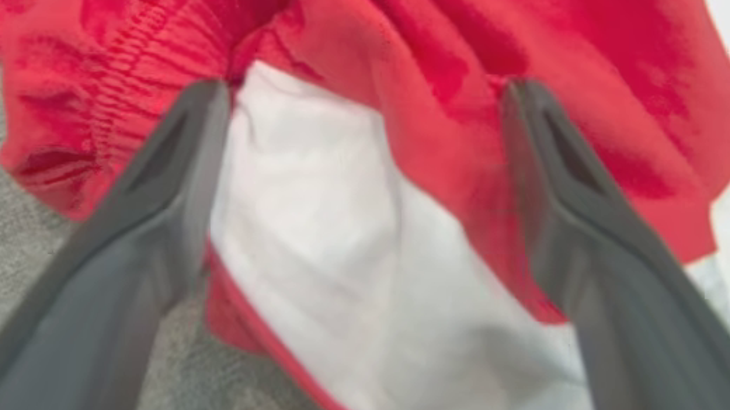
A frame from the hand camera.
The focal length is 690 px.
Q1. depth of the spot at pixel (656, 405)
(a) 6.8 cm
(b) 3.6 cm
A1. (a) 6.8 cm

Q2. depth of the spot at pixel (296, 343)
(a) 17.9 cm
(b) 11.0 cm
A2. (b) 11.0 cm

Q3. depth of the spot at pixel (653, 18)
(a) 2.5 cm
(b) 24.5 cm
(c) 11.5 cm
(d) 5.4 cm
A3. (c) 11.5 cm

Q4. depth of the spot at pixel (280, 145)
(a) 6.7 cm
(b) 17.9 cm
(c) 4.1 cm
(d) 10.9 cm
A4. (d) 10.9 cm

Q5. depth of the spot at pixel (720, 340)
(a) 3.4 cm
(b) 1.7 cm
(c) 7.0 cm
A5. (c) 7.0 cm

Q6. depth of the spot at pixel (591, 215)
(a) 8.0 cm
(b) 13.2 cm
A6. (a) 8.0 cm

